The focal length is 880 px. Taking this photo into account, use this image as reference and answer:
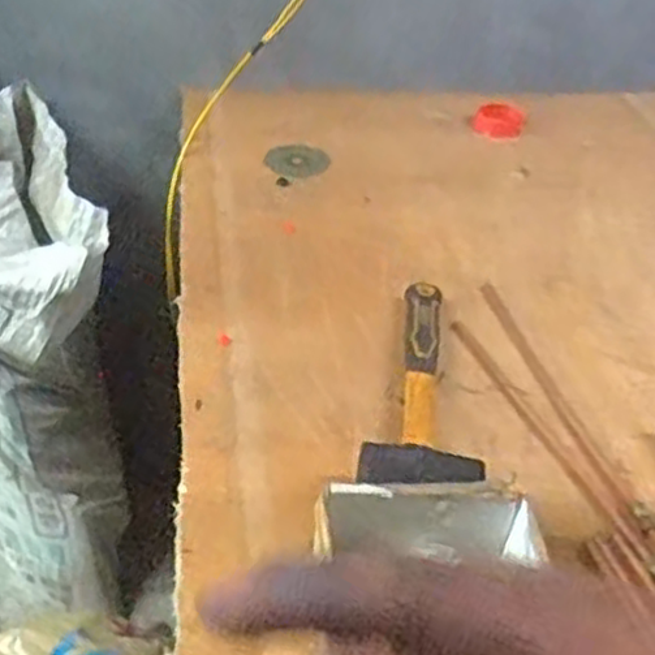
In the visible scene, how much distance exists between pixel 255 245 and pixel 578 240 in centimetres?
42.4

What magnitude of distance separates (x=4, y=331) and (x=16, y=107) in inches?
13.85

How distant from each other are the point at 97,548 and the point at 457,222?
2.578 ft

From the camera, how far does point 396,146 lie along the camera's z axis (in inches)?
52.85

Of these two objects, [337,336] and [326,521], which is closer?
[326,521]

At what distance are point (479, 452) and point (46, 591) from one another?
3.361 feet

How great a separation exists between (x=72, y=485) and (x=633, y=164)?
3.282 feet

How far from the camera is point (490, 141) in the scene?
1402 millimetres

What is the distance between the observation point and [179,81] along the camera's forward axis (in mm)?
1370

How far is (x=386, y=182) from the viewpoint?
123.1 centimetres

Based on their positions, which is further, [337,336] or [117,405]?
[117,405]

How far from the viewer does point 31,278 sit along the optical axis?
1062mm

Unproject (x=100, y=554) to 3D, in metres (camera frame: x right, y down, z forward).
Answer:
(-0.375, 0.374, 1.431)

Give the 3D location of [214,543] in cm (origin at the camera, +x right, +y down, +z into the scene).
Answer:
(-9.1, 16.9, 69.5)

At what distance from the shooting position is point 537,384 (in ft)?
2.971

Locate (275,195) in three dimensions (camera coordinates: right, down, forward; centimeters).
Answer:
(-6.9, -17.1, 113.4)

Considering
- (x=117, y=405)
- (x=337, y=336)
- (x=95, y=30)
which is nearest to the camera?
(x=337, y=336)

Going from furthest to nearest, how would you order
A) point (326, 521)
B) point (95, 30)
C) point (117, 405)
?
1. point (117, 405)
2. point (95, 30)
3. point (326, 521)

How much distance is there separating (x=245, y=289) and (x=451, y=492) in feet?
1.217

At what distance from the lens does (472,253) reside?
43.29 inches

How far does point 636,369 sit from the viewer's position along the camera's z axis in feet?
3.172

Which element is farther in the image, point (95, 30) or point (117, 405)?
point (117, 405)

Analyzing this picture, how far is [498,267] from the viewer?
108.2 centimetres
